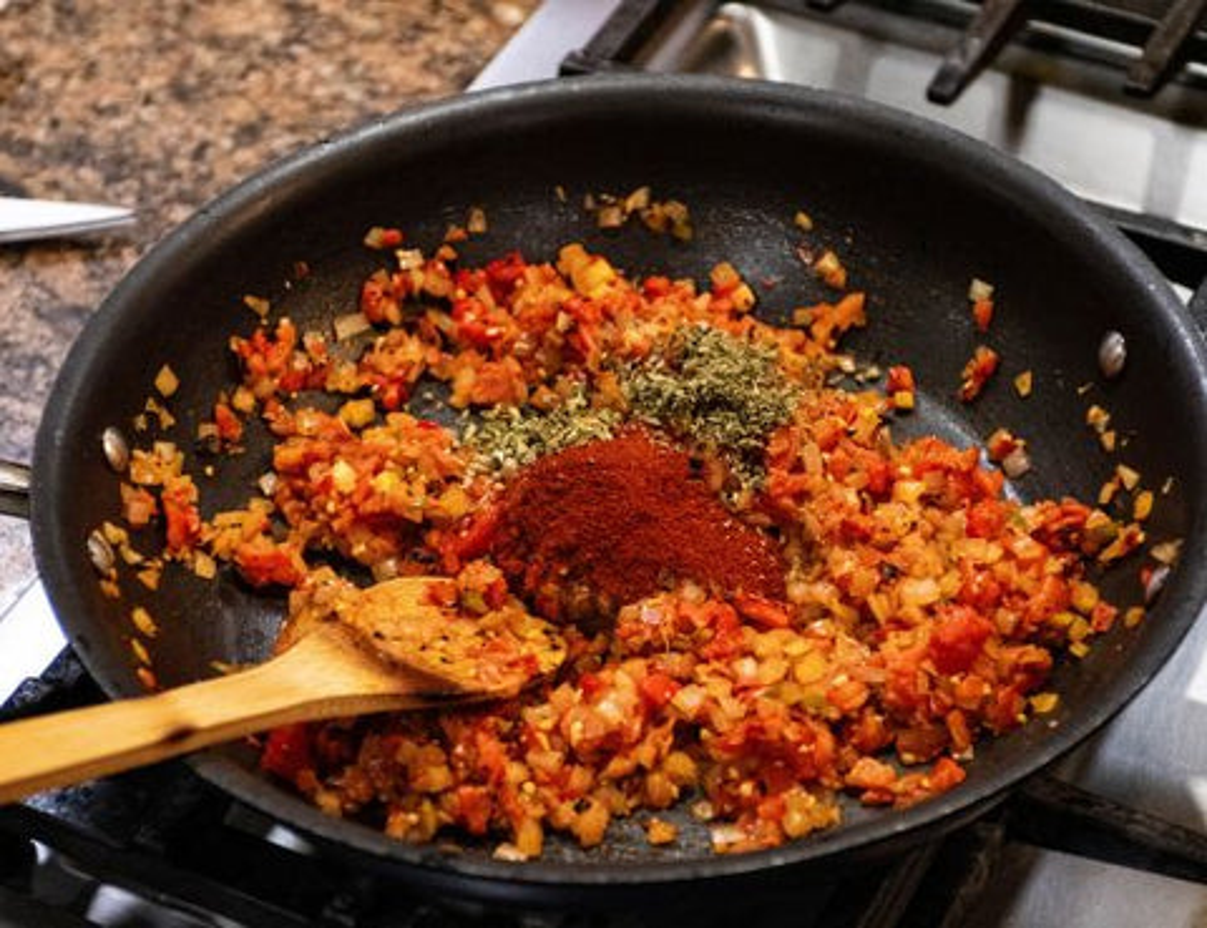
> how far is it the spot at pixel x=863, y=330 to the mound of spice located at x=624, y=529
approx 12.5 cm
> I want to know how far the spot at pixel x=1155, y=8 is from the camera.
Somewhere near 81.2 cm.
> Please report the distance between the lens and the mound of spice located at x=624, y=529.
66.4 cm or so.
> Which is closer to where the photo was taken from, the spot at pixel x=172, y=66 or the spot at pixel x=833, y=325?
The closer one is the spot at pixel x=833, y=325.
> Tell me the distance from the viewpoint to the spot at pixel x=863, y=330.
75.3 cm or so.
